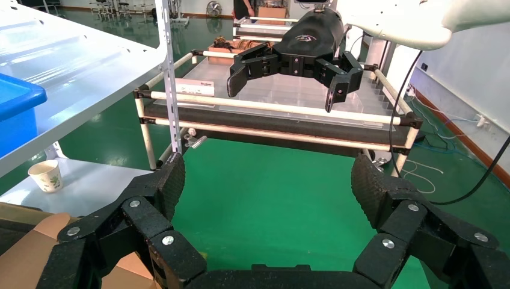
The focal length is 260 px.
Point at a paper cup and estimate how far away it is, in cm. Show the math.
Position in the image: (45, 171)
Edges: (41, 162), (49, 192)
Size in the image = sqrt((49 - 41)^2 + (192 - 162)^2) = 31 px
Real size ≈ 9.4 cm
Distance from the camera = focal length * real size / size in the image = 260 * 9.4 / 31 = 78.8 cm
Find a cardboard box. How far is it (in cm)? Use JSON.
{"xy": [23, 259], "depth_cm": 39.9}
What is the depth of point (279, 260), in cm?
53.3
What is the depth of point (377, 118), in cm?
96.1
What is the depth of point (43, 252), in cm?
41.2
